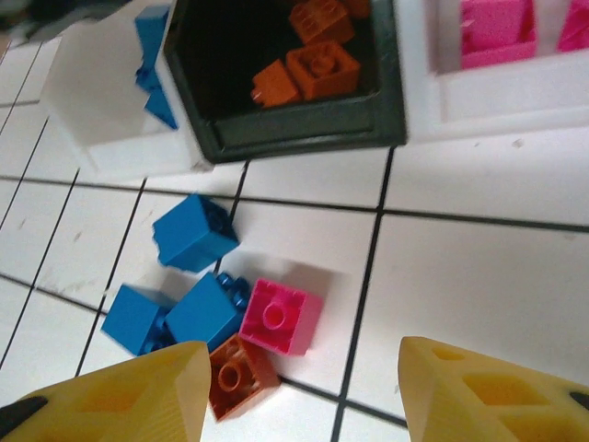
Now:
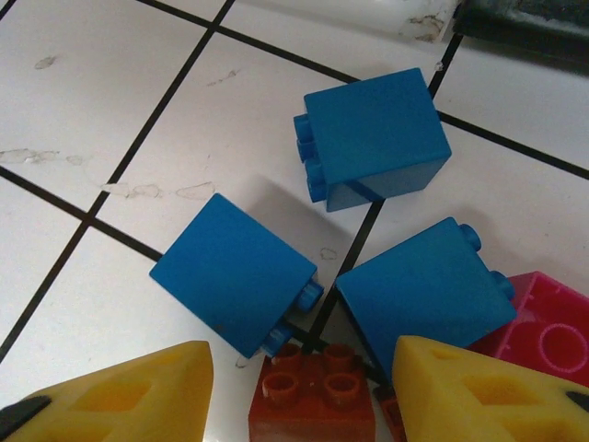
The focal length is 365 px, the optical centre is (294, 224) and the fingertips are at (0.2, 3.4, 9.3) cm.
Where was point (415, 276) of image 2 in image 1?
[196, 307]
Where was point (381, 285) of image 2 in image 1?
[182, 315]
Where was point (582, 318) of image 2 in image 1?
[283, 297]
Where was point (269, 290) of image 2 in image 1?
[141, 327]
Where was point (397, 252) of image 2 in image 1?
[188, 297]
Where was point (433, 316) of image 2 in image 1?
[203, 323]
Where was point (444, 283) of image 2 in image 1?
[208, 308]
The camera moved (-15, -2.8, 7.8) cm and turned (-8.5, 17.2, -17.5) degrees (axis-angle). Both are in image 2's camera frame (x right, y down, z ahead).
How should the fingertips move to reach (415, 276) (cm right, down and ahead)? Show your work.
In image 1: (196, 307)
Lens distortion: small
Corrected for the turn = (196, 307) rotated by (8.5, -17.2, 17.5) degrees = (53, 204)
Shift in x = 53 - 415 = -362 px
Pixels from centre = 53 - 294 = -241 px
Depth = (focal length × move right - pixels from centre × move ahead) / shift = (365 × (-15) - (-241) × 7.8) / (-362) = (-5475 - (-1879.8)) / (-362) = -3595.2 / (-362) = 9.9 cm
Right of the camera = (x - centre x) × depth / focal length = (415 - 294) × 9.9 / 365 = 3.3 cm
Down from the camera = (y - centre y) × depth / focal length = (276 - 224) × 9.9 / 365 = 1.4 cm
Offset = (right, down, depth) - fingertips = (3.3, 1.4, 9.9) - (0.2, 3.4, 9.3) = (3.1, -2.0, 0.6) cm
Between the fingers? maybe
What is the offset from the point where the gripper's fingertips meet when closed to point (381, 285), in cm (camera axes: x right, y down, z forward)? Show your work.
In image 1: (182, 315)
Lens distortion: small
Corrected for the turn = (182, 315) rotated by (8.5, -17.2, 17.5) degrees = (32, 209)
Shift in x = 32 - 381 = -349 px
Pixels from centre = 32 - 294 = -262 px
Depth = (focal length × move right - pixels from centre × move ahead) / shift = (365 × (-15) - (-262) × 7.8) / (-349) = (-5475 - (-2043.6)) / (-349) = -3431.4 / (-349) = 9.8 cm
Right of the camera = (x - centre x) × depth / focal length = (381 - 294) × 9.8 / 365 = 2.3 cm
Down from the camera = (y - centre y) × depth / focal length = (285 - 224) × 9.8 / 365 = 1.6 cm
Offset = (right, down, depth) - fingertips = (2.3, 1.6, 9.8) - (0.2, 3.4, 9.3) = (2.1, -1.8, 0.5) cm
Between the fingers? maybe
